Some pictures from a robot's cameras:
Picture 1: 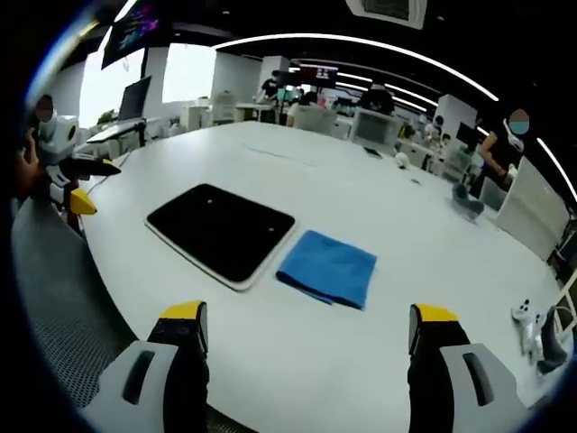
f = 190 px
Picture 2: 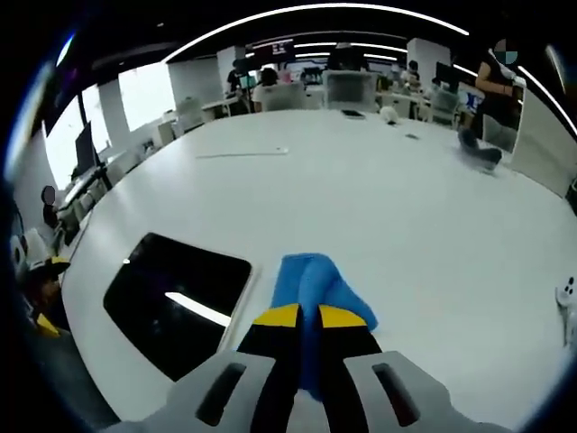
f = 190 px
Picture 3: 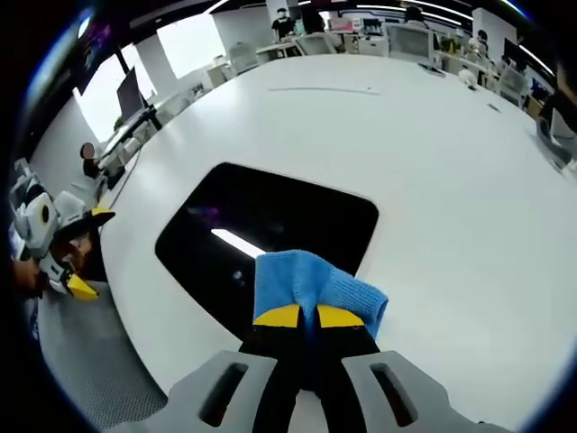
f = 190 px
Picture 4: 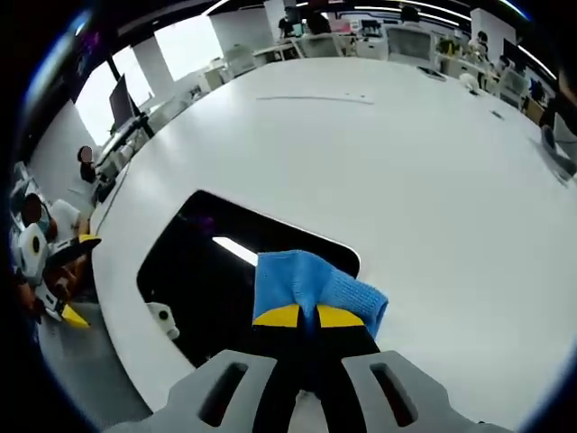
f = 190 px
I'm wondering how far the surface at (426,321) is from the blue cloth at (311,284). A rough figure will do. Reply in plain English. The distance is about 10 cm.
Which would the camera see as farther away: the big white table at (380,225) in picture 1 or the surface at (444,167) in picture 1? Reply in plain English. The farther one is the surface at (444,167) in picture 1.
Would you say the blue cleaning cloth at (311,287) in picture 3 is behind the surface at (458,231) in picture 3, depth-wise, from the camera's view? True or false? False
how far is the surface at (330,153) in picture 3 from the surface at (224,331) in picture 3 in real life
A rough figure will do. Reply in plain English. Looks like 22 cm.
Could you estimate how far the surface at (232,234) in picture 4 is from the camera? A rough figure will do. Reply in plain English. 18 cm from the camera.
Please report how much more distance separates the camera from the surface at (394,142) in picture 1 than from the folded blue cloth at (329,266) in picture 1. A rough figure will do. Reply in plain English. Around 125 cm, I think.
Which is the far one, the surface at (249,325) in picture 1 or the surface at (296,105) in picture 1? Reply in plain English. That's the surface at (296,105) in picture 1.
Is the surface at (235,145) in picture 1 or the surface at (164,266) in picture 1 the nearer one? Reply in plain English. Closer: the surface at (164,266) in picture 1
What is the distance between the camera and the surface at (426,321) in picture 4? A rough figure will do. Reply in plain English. Depth: 10 cm.
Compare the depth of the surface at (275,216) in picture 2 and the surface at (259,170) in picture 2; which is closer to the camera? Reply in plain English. The surface at (275,216) in picture 2.
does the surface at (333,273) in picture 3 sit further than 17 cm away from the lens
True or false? False
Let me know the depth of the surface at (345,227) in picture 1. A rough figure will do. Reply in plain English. It's about 33 cm away.
